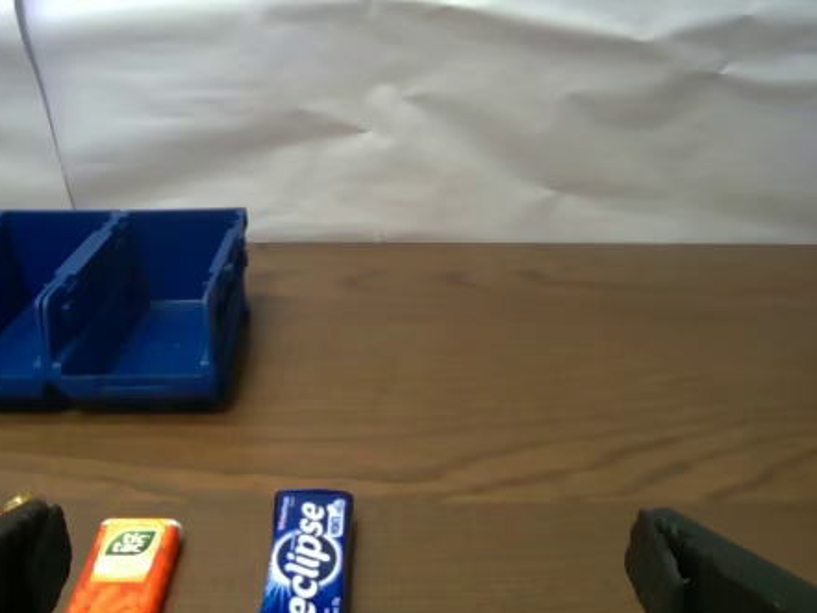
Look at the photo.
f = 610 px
Query: If arms enter from the left and right edges of the photo and the nearer arm always does the grasp, should the left arm take the orange box @ [117, 602]?
Result: Yes.
Query: Is the orange box @ [117, 602] lost if only the right half of the frame is kept?
Result: Yes.
